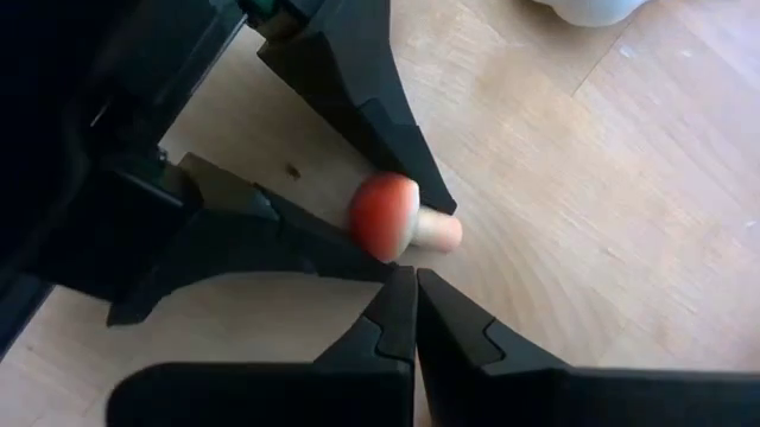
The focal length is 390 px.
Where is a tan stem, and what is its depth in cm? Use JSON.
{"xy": [439, 233], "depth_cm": 12.3}
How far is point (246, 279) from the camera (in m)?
0.129
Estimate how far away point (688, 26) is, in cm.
13.7
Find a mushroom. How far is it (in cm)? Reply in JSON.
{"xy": [382, 218], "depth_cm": 11.0}
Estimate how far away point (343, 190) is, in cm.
13.1
